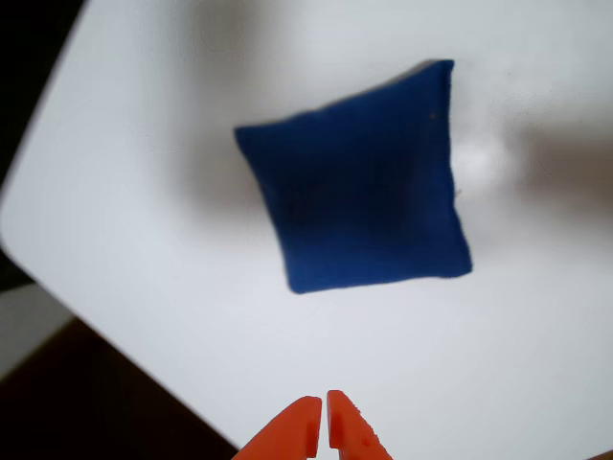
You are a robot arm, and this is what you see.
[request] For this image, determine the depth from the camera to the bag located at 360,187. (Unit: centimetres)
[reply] ~20.2 cm
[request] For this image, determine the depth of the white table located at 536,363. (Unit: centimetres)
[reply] ~22.7 cm
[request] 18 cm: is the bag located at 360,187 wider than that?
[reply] nope
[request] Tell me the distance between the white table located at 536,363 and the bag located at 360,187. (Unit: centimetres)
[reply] ~17.3 cm
